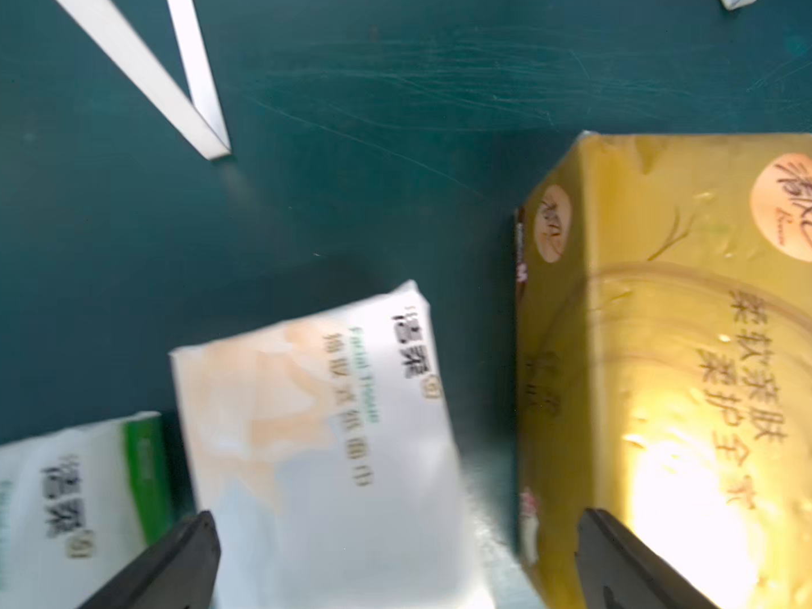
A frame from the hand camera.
- distance from fingertips to the gold tissue pack seen at (690, 391)? Answer in a sentence.
- Measured from the fingertips, the gold tissue pack seen at (690, 391) is 0.090 metres away.
